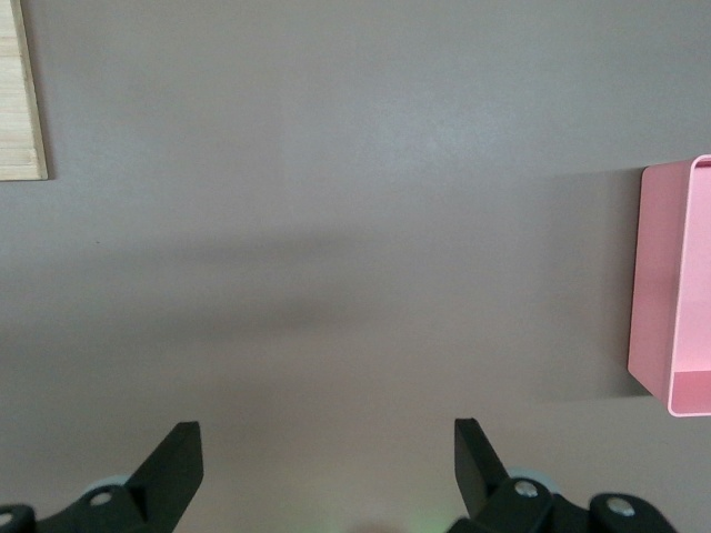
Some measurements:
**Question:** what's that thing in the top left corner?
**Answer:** it's the corner of a flat piece of light wood, mostly out of frame.

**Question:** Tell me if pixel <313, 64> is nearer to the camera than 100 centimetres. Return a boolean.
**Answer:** True

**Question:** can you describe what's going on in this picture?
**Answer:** it's a view of a mostly empty grey surface, with a pink open container partly in view on the right and the corner of a pale wooden piece at the top left. two black gripper fingers poke in from the bottom, and they aren't holding anything.

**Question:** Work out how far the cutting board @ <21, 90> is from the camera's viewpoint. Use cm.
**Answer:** 55 centimetres

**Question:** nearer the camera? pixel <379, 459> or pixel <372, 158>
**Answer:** Pixel <372, 158>

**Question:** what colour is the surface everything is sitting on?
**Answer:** plain grey

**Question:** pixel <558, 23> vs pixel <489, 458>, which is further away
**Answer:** Pixel <558, 23>

